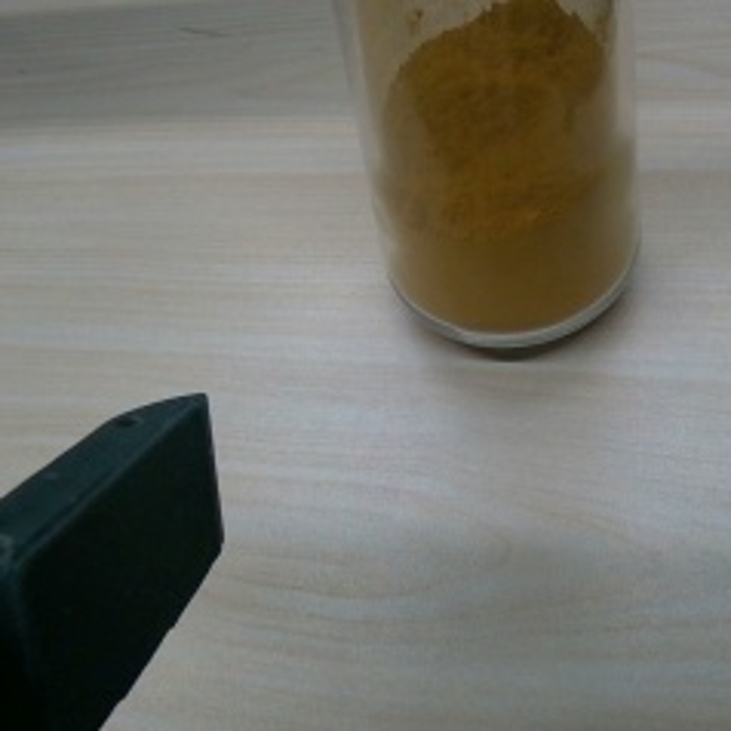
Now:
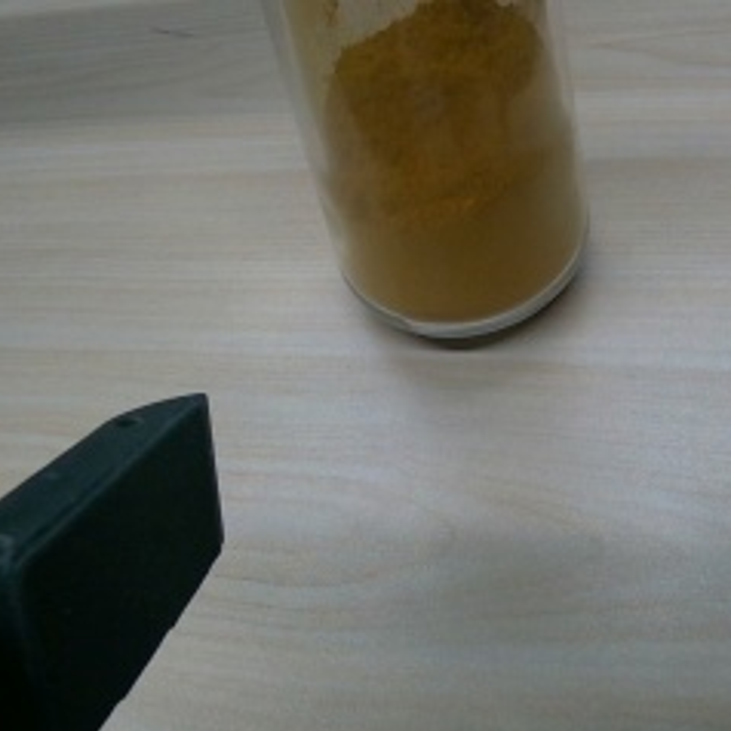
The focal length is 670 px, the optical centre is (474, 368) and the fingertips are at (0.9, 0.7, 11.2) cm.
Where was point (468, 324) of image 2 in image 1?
[519, 335]
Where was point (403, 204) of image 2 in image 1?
[463, 213]
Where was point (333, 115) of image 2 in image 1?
[394, 120]
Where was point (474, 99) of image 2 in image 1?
[537, 111]
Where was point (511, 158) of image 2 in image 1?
[574, 172]
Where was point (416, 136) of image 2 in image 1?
[477, 146]
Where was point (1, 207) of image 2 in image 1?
[33, 204]
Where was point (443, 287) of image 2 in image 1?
[498, 298]
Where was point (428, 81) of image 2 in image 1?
[492, 90]
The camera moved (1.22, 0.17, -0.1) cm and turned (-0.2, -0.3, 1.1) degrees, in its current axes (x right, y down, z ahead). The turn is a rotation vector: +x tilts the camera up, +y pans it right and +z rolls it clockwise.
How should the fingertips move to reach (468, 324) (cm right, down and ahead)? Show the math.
Match in image 1: (519, 335)
Lens distortion: small
Corrected for the turn = (519, 335) rotated by (0.2, 0.3, -1.1) degrees = (522, 332)
Disparity in x = 522 - 468 = 54 px
Pixels from centre = 522 - 474 = 48 px
Depth = (focal length * move right - pixels from centre * move ahead) / disparity = (670 * 1.22 - 48 * (-0.1)) / 54 = (817.4 - (-4.8)) / 54 = 822.2 / 54 = 15.2 cm
Right of the camera = (x - centre x) * depth / focal length = (468 - 474) * 15.2 / 670 = -0.1 cm
Down from the camera = (y - centre y) * depth / focal length = (324 - 368) * 15.2 / 670 = -1.0 cm
From the fingertips = (right, down, depth) - fingertips = (-0.1, -1.0, 15.2) - (0.9, 0.7, 11.2) = (-1.0, -1.7, 4.0) cm
Is that point where the fingertips would close? no
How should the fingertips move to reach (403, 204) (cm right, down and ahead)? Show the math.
Match in image 1: (463, 213)
Lens distortion: small
Corrected for the turn = (463, 213) rotated by (0.2, 0.3, -1.1) degrees = (464, 211)
Disparity in x = 464 - 403 = 61 px
Pixels from centre = 464 - 474 = -10 px
Depth = (focal length * move right - pixels from centre * move ahead) / disparity = (670 * 1.22 - (-10) * (-0.1)) / 61 = (817.4 - 1) / 61 = 816.4 / 61 = 13.4 cm
Right of the camera = (x - centre x) * depth / focal length = (403 - 474) * 13.4 / 670 = -1.4 cm
Down from the camera = (y - centre y) * depth / focal length = (204 - 368) * 13.4 / 670 = -3.3 cm
From the fingertips = (right, down, depth) - fingertips = (-1.4, -3.3, 13.4) - (0.9, 0.7, 11.2) = (-2.3, -4.0, 2.2) cm
Is that point where the fingertips would close? no
